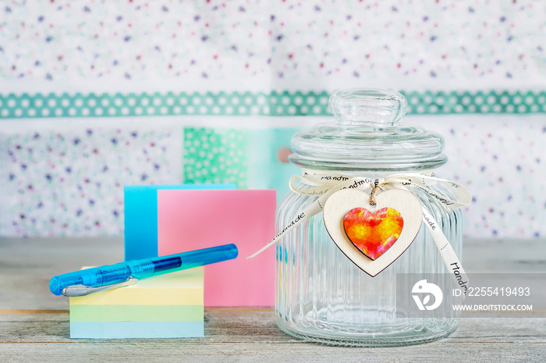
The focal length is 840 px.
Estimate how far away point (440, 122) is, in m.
0.745
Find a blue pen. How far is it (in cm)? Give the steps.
Location: (136, 270)
Edges: (49, 287), (236, 250)
Size in pixels = sqrt((236 - 49)**2 + (287 - 250)**2) = 191 px
True size ~ 12.0 cm
Distance = focal length * true size / size in pixels = 840 * 12.0 / 191 = 52.8 cm
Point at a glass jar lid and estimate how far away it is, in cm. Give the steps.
Location: (367, 137)
Edges: (294, 135), (442, 138)
Size in pixels = sqrt((442 - 294)**2 + (138 - 135)**2) = 148 px
True size ~ 9.2 cm
Distance = focal length * true size / size in pixels = 840 * 9.2 / 148 = 52.2 cm
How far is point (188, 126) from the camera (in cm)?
74.4
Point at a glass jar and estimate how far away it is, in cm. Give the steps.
Location: (317, 258)
Edges: (348, 344), (374, 89)
Size in pixels = sqrt((374 - 348)**2 + (344 - 89)**2) = 256 px
True size ~ 15.9 cm
Distance = focal length * true size / size in pixels = 840 * 15.9 / 256 = 52.2 cm
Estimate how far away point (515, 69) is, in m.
0.742
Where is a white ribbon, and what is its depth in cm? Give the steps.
Location: (388, 182)
Edges: (290, 186), (466, 204)
Size in pixels = sqrt((466 - 290)**2 + (204 - 186)**2) = 177 px
True size ~ 10.8 cm
Distance = focal length * true size / size in pixels = 840 * 10.8 / 177 = 51.3 cm
